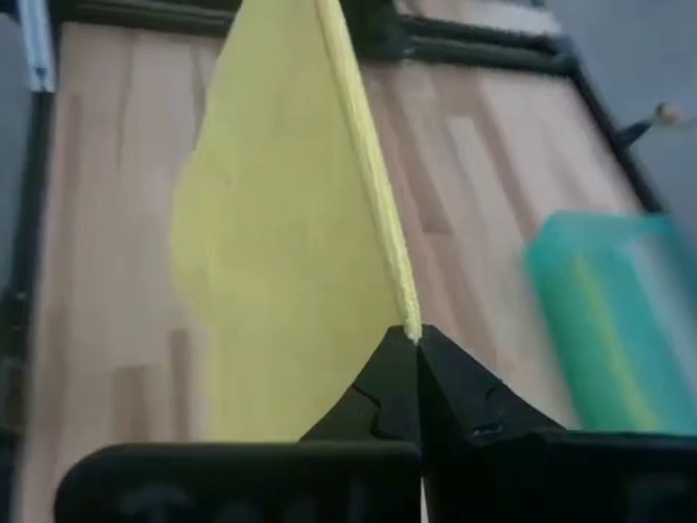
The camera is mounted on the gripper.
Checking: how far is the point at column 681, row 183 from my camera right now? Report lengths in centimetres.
Around 233.5 cm.

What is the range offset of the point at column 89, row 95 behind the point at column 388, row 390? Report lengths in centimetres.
Approximately 41.5 cm.

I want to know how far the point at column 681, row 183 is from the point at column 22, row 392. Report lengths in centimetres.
Estimated: 281.4 cm.

